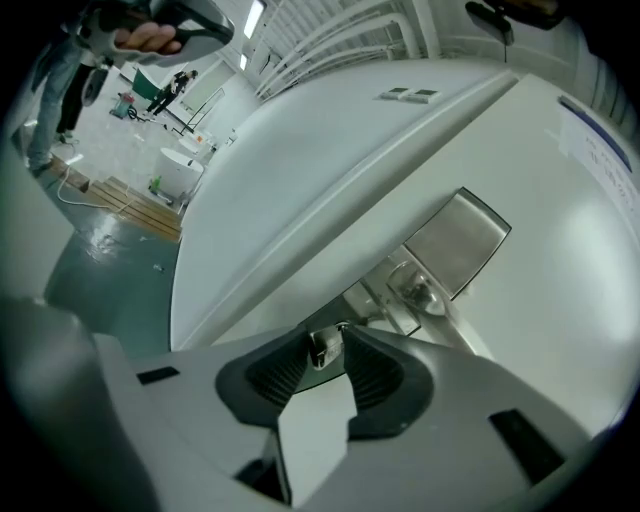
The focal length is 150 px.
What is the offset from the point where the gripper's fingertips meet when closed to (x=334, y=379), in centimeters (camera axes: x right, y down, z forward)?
(2.2, 8.2, 2.6)

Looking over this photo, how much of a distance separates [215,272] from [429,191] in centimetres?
54.2

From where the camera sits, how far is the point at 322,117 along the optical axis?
0.52 metres

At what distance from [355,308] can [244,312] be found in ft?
0.69

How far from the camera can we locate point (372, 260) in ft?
0.52

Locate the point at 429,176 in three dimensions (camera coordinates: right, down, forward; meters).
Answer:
(0.137, -0.096, 0.155)

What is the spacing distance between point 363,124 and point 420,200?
1.168ft

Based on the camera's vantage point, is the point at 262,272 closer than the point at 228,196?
Yes

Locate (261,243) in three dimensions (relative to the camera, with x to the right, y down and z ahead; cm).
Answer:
(-13.6, -2.1, 33.2)

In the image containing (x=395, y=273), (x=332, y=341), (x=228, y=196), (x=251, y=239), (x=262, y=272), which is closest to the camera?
(x=332, y=341)

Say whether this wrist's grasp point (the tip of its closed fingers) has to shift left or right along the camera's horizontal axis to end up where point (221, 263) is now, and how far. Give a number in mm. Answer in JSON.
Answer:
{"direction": "left", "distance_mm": 293}

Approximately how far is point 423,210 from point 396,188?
0.150 ft

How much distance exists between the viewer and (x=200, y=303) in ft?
1.29

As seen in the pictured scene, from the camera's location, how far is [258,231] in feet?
1.19

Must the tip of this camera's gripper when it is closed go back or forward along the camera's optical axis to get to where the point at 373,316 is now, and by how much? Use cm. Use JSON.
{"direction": "forward", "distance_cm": 2.6}

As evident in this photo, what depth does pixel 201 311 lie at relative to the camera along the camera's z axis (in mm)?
372

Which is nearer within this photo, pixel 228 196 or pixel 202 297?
pixel 202 297

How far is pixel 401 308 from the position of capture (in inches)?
4.84

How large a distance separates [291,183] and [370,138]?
228 millimetres

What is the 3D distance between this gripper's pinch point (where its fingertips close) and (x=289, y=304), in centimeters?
8.8

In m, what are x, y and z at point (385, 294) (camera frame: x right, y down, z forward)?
(0.062, 0.040, 0.135)

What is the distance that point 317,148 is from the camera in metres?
0.40

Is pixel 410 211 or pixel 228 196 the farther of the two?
pixel 228 196

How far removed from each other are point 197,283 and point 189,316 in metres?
0.12

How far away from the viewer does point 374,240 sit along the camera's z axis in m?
0.16

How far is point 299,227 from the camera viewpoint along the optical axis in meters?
0.26

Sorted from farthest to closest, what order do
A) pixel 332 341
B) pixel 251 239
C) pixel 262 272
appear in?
1. pixel 251 239
2. pixel 262 272
3. pixel 332 341
